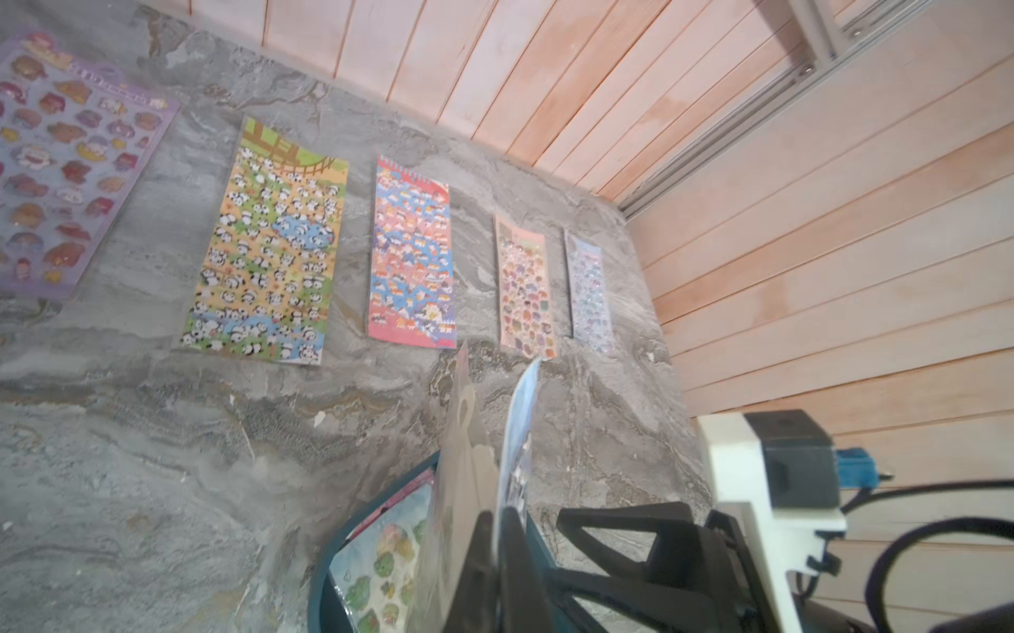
In the real world, how wide is the top sheet near (410, 267)?
Answer:
I'd say 9.0 cm.
